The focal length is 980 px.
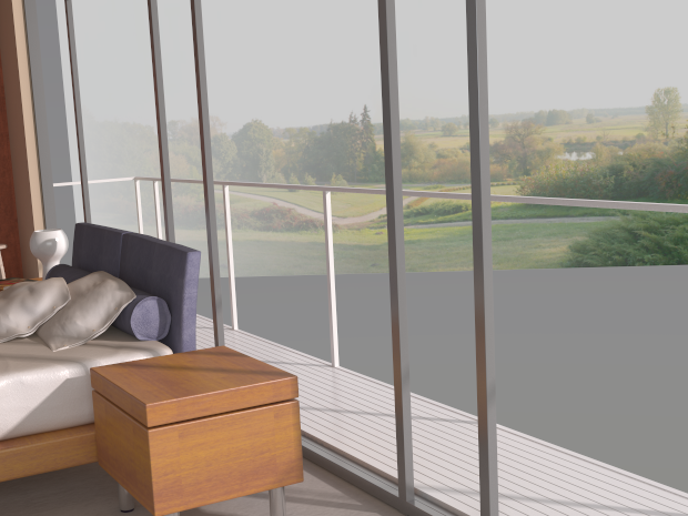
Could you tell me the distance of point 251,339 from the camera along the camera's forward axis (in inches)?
249

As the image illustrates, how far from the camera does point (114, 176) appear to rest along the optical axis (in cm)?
2515

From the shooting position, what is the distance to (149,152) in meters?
24.9

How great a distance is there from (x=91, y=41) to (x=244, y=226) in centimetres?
612

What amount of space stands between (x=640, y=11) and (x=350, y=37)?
6549 mm

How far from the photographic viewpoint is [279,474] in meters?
3.41

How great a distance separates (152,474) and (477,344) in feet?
3.72

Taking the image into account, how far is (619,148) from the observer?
76.4 feet

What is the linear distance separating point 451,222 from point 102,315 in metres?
20.3

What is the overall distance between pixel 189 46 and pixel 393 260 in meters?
21.9

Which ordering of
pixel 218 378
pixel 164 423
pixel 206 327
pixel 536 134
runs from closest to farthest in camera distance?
pixel 164 423, pixel 218 378, pixel 206 327, pixel 536 134

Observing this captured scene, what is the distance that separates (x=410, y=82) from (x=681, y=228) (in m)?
7.09

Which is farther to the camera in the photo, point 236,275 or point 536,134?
point 236,275

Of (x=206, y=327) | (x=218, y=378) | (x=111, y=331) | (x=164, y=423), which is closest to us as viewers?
(x=164, y=423)

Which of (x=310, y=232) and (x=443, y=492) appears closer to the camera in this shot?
(x=443, y=492)

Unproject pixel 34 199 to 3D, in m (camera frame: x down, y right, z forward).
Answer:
(-0.47, -2.43, 7.59)

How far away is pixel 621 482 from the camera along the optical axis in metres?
3.65

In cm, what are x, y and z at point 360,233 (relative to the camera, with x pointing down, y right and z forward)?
(-60, 38, 2444)

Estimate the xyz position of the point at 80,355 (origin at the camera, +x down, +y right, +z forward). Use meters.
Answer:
(0.39, -1.05, 3.84)

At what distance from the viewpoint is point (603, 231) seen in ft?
77.4

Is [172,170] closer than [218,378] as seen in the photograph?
No

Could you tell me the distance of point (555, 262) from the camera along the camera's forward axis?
23.9m

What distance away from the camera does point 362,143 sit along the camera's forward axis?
950 inches
